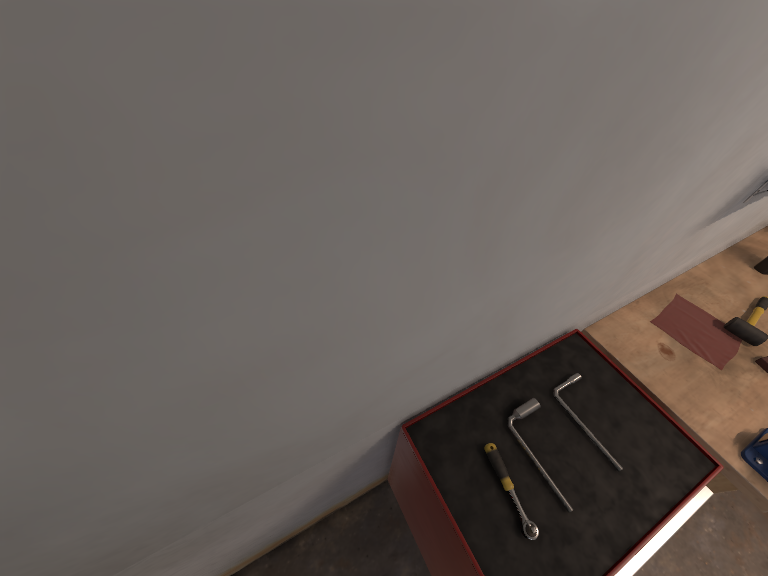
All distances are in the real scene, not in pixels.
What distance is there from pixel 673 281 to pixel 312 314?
164.0 centimetres

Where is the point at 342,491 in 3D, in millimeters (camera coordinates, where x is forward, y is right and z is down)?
(1169, -157, 768)

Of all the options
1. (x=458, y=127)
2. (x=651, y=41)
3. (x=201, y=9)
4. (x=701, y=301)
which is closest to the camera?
(x=201, y=9)

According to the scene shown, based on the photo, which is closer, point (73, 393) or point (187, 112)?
point (187, 112)

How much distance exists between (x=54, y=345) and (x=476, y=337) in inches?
23.20

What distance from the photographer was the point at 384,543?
1.412 m

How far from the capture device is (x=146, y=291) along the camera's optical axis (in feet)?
0.696

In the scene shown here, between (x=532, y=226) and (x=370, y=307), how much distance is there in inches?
9.48

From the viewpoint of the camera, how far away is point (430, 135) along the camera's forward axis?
0.763 ft

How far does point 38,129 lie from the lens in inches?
5.29

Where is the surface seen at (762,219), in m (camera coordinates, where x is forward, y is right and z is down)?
(1.385, 1.691, -0.306)

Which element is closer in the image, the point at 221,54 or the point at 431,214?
the point at 221,54

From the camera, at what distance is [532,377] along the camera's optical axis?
0.928m

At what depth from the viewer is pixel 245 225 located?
0.213 metres

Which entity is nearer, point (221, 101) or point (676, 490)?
point (221, 101)

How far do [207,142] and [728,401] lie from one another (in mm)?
1509

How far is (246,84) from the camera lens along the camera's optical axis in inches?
6.22

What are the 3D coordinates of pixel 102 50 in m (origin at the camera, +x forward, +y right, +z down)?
(0.127, -0.116, -0.098)

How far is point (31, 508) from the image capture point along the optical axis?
32.3cm

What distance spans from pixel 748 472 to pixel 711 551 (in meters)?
1.047

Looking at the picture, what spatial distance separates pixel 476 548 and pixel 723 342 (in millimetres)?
1186

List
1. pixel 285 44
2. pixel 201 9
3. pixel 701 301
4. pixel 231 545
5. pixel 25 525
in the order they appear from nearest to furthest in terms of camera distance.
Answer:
pixel 201 9 → pixel 285 44 → pixel 25 525 → pixel 231 545 → pixel 701 301

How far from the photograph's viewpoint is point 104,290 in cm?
19.8
